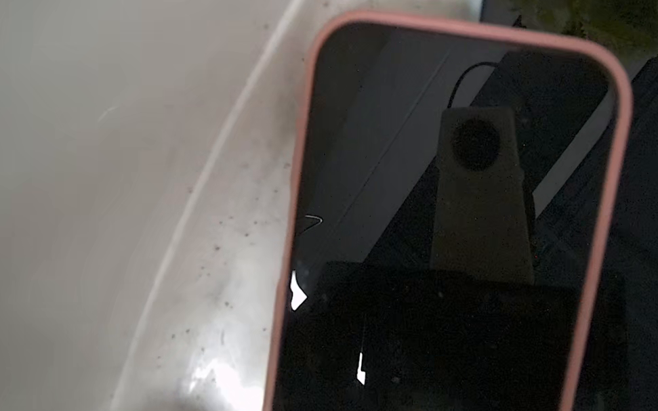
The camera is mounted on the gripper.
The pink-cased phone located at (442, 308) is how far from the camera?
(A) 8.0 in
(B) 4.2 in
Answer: (B) 4.2 in
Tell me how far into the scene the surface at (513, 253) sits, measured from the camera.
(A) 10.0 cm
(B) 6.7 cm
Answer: (A) 10.0 cm
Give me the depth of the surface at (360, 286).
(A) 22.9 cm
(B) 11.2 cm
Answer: (B) 11.2 cm
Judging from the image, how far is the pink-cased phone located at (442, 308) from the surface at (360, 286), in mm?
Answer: 20 mm
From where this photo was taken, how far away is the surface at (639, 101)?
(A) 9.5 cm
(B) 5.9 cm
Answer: (A) 9.5 cm
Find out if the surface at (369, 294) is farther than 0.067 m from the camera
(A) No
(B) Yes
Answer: (B) Yes
